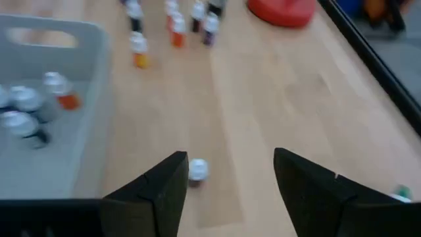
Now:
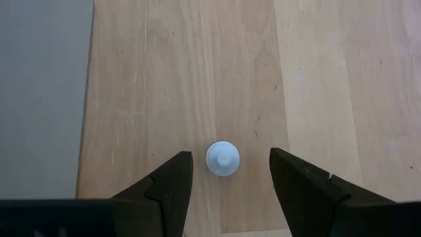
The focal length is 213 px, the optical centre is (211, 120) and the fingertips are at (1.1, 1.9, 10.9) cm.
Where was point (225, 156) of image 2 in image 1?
[202, 167]
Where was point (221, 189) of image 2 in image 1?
[195, 194]
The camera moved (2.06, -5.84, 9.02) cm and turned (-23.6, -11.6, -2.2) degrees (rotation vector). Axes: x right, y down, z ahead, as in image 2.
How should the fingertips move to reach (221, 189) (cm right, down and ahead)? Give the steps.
In image 1: (195, 194)
Lens distortion: small
With the camera's turn undone = (195, 194) rotated by (23.6, 11.6, 2.2) degrees = (238, 104)
Parallax in y = 104 − 189 = -85 px
Pixels from centre = 104 − 120 = -16 px
Depth = (focal length × move down − pixels from centre × move ahead) ÷ parallax = (213 × (-5.84) − (-16) × 9.02) ÷ (-85) = (-1243.92 − (-144.32)) ÷ (-85) = -1099.6 ÷ (-85) = 12.9 cm
Right of the camera = (x − centre x) × depth ÷ focal length = (221 − 211) × 12.9 ÷ 213 = 0.6 cm
Down from the camera = (y − centre y) × depth ÷ focal length = (189 − 120) × 12.9 ÷ 213 = 4.2 cm
From the fingertips = (right, down, depth) − fingertips = (0.6, 4.2, 12.9) − (1.1, 1.9, 10.9) = (-0.5, 2.3, 2.0) cm
If I closed now, would that point be between the fingertips? no
